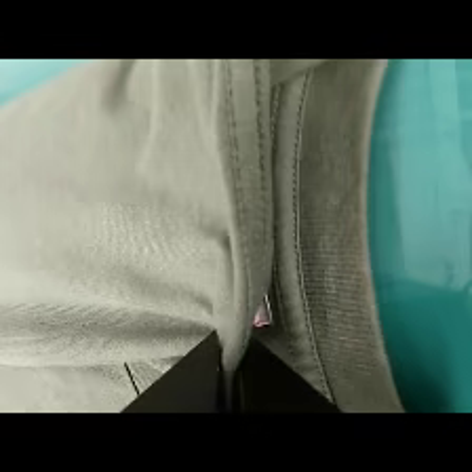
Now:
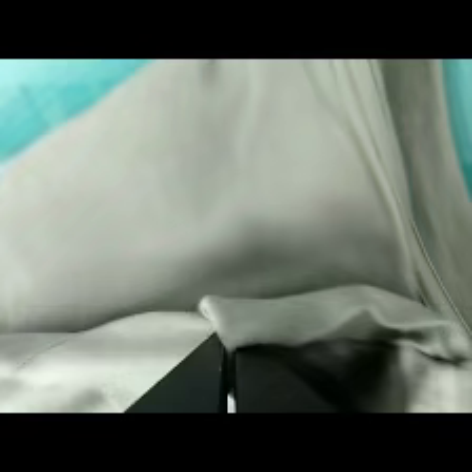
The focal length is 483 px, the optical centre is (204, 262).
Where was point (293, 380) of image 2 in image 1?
on the gripper
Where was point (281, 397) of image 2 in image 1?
on the gripper
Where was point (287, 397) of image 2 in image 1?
on the gripper
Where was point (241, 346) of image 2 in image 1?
on the gripper
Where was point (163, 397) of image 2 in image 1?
on the gripper
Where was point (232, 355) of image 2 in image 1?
on the gripper
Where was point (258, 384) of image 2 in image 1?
on the gripper
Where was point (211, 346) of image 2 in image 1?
on the gripper
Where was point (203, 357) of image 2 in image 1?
on the gripper
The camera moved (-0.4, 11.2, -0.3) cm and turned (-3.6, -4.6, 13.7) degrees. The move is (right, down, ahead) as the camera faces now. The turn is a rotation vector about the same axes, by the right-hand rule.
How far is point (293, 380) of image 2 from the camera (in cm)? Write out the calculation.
Match in image 1: it moves with the camera, so can't triangulate
Depth ≈ 12.2 cm
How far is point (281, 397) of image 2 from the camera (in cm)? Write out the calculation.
Match in image 1: it moves with the camera, so can't triangulate
Depth ≈ 11.2 cm
